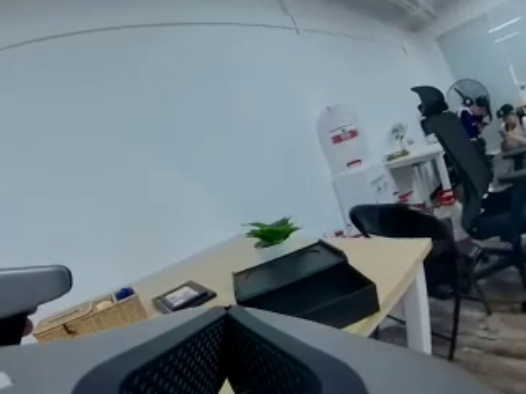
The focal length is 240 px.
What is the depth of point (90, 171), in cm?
106.7
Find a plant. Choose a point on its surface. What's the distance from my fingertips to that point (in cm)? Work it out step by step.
Where the fingertips would meet: at (218, 305), depth ≈ 10.7 cm
Plant: at (272, 232), depth ≈ 64.6 cm
Forward = object depth − fingertip depth = 64.6 − 10.7 = 53.9 cm
Right of the fingertips ≈ 11.2 cm
Down from the fingertips ≈ 5.9 cm
Straight-line distance = √(forward² + right² + down²) = √(53.9² + 11.2² + 5.9²) = 55.4 cm
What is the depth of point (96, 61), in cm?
114.4
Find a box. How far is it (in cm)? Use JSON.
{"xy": [310, 287], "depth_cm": 46.5}
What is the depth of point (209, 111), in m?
1.408
